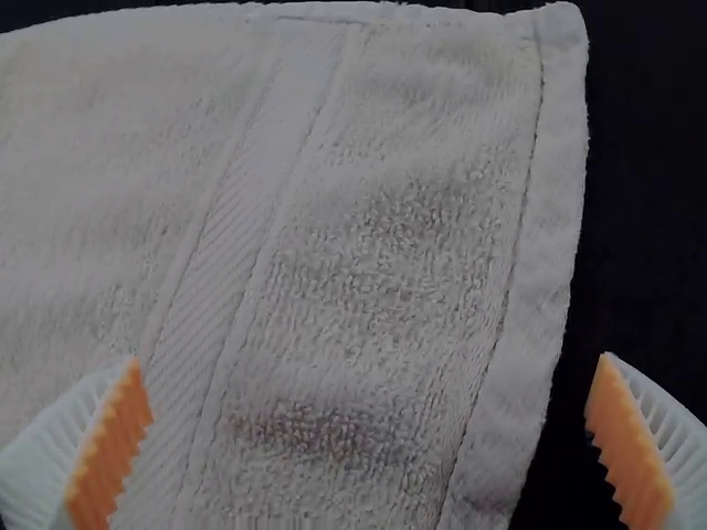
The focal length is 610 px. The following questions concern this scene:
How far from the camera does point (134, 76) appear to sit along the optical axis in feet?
0.60

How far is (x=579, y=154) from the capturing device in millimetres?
141

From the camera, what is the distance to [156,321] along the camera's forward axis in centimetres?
14.4

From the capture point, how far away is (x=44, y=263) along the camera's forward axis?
0.16m

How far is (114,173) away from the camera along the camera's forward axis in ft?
0.55

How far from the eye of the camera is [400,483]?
0.394 feet

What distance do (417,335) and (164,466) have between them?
0.215 feet

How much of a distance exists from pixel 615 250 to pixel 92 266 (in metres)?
0.14

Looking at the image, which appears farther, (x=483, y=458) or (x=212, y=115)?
(x=212, y=115)

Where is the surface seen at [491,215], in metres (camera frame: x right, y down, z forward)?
(0.031, -0.015, 0.141)

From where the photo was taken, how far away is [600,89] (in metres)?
0.15

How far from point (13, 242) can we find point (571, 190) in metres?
0.16

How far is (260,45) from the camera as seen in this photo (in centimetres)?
17.8

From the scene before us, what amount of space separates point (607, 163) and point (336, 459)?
0.317 feet

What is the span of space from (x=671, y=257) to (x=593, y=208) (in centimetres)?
2.3

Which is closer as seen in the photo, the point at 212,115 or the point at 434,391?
the point at 434,391

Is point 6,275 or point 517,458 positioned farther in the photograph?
point 6,275

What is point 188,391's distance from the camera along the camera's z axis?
13.4 cm

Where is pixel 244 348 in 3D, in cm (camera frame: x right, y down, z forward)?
(-2.6, 1.6, 13.5)

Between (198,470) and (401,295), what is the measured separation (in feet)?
0.20

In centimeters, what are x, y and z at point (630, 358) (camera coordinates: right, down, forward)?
(5.9, 1.8, 12.1)
